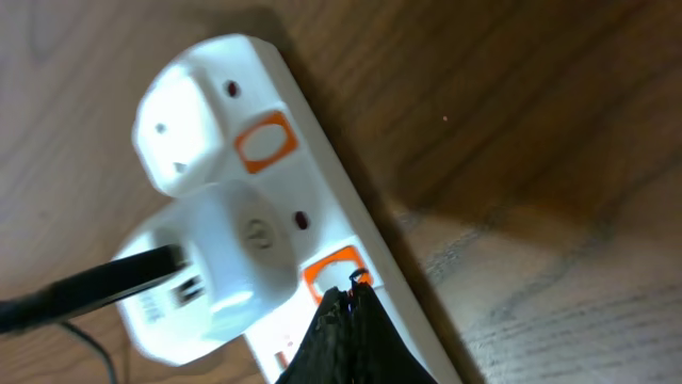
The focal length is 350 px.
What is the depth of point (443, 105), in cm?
11.6
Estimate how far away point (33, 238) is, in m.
0.285
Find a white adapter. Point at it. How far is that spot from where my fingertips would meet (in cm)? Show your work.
Where the fingertips would meet: at (337, 317), depth ≈ 9.5 cm
White adapter: at (230, 142), depth ≈ 12.7 cm
Forward = object depth - fingertip depth = 12.7 - 9.5 = 3.2 cm
Right of the fingertips ≈ -3.9 cm
Down from the fingertips ≈ -5.3 cm
Straight-line distance = √(forward² + right² + down²) = √(3.2² + (-3.9)² + (-5.3)²) = 7.3 cm
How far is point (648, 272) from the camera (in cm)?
9.6
